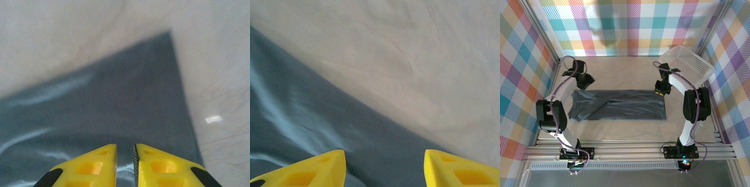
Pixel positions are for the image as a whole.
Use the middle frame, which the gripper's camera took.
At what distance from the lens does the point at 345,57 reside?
0.202 m

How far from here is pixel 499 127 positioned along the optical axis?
29.9 centimetres

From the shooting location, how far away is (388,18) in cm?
21.2

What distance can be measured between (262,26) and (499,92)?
0.328 m

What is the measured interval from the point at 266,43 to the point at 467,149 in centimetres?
29.5

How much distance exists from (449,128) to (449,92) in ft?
0.172

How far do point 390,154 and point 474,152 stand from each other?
146 millimetres

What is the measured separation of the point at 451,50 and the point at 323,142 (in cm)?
19.7

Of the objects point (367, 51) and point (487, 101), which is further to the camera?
point (487, 101)

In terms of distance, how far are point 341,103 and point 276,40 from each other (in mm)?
88

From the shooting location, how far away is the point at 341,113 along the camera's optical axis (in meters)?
0.209

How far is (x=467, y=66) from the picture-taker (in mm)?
260

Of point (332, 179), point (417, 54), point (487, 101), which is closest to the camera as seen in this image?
point (332, 179)

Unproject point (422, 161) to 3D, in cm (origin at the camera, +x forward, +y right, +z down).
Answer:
(25.4, 6.4, 9.3)

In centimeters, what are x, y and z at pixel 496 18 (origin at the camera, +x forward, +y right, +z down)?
(26.6, 17.9, -11.2)

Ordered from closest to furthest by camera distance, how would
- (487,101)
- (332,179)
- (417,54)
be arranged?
(332,179) → (417,54) → (487,101)

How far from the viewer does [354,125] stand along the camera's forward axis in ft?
0.708

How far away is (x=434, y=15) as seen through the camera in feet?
0.756

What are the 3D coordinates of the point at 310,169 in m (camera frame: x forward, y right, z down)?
(0.072, -0.024, 0.029)

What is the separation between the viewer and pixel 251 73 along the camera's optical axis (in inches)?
6.93

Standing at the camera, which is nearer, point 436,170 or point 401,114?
point 436,170

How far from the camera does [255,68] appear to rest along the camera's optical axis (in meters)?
0.176

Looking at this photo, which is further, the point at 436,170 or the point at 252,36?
the point at 252,36
